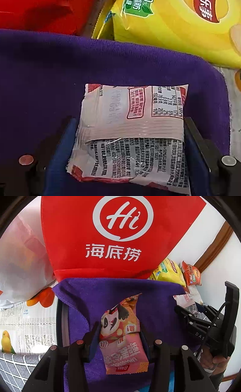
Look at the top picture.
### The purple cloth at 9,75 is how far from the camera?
around 7.2 inches

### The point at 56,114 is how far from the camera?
around 6.6 inches

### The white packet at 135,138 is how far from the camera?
around 4.0 inches

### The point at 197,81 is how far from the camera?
around 6.2 inches

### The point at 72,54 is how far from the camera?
around 6.7 inches

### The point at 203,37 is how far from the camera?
around 6.9 inches

